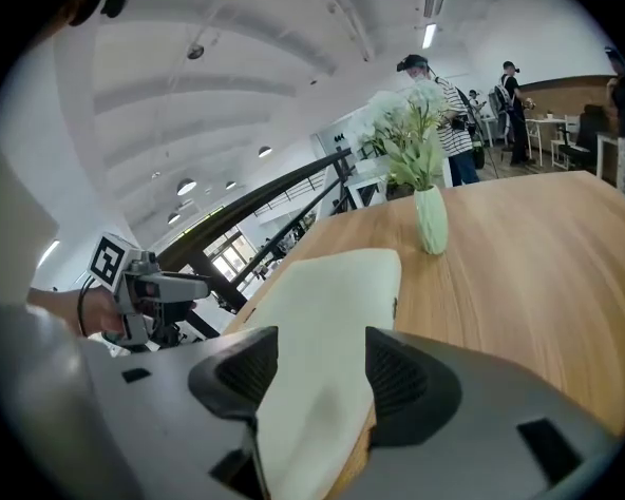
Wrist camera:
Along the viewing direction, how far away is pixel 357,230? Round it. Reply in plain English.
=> 48cm from the camera.
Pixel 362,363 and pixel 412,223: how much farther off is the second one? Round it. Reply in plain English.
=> Roughly 24cm.
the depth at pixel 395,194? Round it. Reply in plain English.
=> It's 252cm away.
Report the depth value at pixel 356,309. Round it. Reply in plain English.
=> 19cm.
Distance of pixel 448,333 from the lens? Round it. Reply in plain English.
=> Looks like 14cm.
